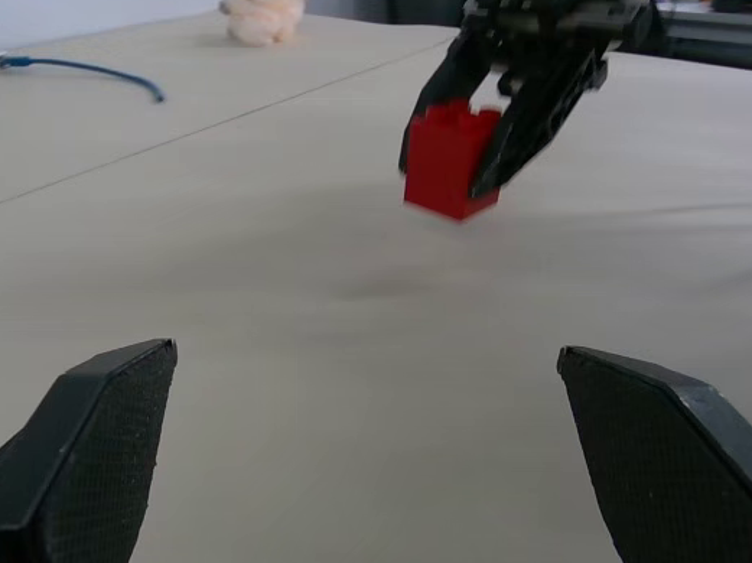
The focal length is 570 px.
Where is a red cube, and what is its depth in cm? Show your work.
Location: (449, 137)
Edges: (451, 218), (454, 101)
Span in pixels = √((454 - 451)² + (218 - 101)²) = 117 px
Actual span ≈ 5.2 cm
Distance = focal length · actual span / span in pixels = 570 · 5.2 / 117 = 25.3 cm
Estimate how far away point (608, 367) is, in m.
0.088
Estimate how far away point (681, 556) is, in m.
0.068
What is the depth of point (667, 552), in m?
0.070
